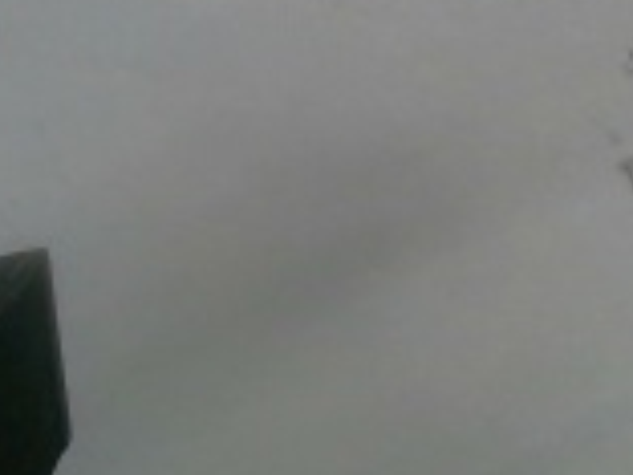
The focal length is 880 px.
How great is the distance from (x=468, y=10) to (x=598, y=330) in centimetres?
6.5

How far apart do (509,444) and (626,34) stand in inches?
3.14

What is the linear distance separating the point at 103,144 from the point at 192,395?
0.156 ft

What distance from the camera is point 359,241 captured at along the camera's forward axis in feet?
0.524

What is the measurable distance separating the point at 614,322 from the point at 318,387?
0.058 meters

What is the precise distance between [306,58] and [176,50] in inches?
0.88

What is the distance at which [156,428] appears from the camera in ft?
0.530

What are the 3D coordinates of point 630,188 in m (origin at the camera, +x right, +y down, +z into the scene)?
(0.059, -0.009, 0.162)

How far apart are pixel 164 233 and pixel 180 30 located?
35mm

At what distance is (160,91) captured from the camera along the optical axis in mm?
153

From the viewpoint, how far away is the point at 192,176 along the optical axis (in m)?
0.156

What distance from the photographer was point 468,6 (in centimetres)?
15.5

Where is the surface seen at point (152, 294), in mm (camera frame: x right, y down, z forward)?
(-29, 10, 158)

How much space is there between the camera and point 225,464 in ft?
0.536

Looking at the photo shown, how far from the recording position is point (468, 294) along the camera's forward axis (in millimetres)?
163

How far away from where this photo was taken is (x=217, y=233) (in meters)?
0.158

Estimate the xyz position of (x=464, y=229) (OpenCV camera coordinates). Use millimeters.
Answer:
(27, -1, 161)

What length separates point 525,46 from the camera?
0.516 feet
